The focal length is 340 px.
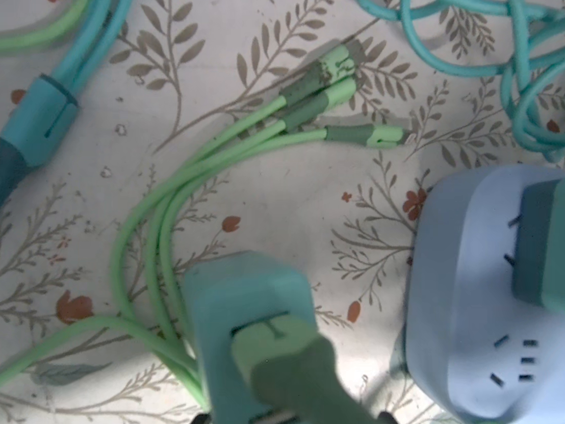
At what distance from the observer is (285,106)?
130 mm

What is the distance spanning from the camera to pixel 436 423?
0.15 meters

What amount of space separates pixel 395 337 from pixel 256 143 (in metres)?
0.10

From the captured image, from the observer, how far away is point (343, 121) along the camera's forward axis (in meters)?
0.14

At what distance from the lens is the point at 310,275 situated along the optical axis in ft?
0.45

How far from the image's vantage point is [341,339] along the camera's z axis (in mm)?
140

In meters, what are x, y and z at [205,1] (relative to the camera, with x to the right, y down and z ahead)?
(-0.027, -0.069, 0.127)

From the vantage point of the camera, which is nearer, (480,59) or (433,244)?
(433,244)

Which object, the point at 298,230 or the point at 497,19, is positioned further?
the point at 497,19

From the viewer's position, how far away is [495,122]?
0.523 ft

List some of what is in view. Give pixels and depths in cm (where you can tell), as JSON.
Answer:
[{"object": "blue socket", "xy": [490, 355], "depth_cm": 12.2}, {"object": "green cable", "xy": [310, 387]}]

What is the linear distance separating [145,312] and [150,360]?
17 millimetres

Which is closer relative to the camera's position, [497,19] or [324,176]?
[324,176]

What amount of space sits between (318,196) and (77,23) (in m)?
0.10

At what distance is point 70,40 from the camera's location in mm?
116

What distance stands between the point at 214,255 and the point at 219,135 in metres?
0.04

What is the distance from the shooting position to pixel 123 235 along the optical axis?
0.12m

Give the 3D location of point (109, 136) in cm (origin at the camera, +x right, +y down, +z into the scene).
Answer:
(-5.8, -2.3, 11.9)
